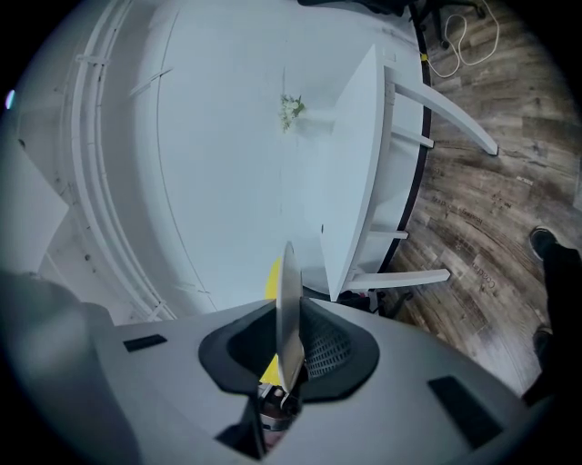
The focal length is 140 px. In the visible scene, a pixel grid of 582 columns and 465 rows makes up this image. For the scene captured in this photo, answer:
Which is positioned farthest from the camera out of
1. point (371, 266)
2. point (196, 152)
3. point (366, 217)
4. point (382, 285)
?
point (371, 266)

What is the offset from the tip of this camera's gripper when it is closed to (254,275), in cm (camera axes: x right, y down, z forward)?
(-41.3, 43.8, 133.4)

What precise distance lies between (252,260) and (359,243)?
1118 millimetres

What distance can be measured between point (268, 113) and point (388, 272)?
1.730 meters

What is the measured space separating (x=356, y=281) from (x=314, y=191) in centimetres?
67.5

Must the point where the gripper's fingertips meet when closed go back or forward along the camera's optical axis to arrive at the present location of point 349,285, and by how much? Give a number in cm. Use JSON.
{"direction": "forward", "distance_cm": 45.8}

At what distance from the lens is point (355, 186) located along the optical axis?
1.369 ft

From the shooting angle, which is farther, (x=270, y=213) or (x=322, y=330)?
(x=270, y=213)

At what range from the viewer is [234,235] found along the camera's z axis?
3.955ft

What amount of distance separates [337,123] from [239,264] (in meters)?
1.442

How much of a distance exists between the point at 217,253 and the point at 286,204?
2.972ft

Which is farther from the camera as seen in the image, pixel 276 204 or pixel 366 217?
pixel 276 204

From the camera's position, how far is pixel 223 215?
111.5 centimetres

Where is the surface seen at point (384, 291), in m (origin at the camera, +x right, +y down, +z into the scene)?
(1.024, 0.671, 1.297)

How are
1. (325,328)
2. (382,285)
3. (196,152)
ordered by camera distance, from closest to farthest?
(325,328)
(382,285)
(196,152)

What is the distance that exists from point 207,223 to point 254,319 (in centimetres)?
134.2

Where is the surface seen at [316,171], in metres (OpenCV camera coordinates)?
(0.171, -0.419, 0.906)

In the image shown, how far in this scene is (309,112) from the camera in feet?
2.025

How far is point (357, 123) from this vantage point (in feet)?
1.191

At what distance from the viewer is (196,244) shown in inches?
50.92

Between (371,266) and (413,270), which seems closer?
(413,270)

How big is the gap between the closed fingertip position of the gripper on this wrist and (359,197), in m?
0.377

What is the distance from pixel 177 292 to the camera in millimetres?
1863

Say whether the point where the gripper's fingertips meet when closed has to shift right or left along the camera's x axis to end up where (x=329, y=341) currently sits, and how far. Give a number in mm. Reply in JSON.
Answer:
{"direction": "right", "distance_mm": 30}

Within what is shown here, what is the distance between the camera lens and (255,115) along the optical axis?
0.745 metres

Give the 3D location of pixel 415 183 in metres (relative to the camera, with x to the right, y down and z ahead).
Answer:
(0.974, -0.383, 0.843)

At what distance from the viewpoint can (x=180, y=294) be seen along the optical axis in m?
1.875
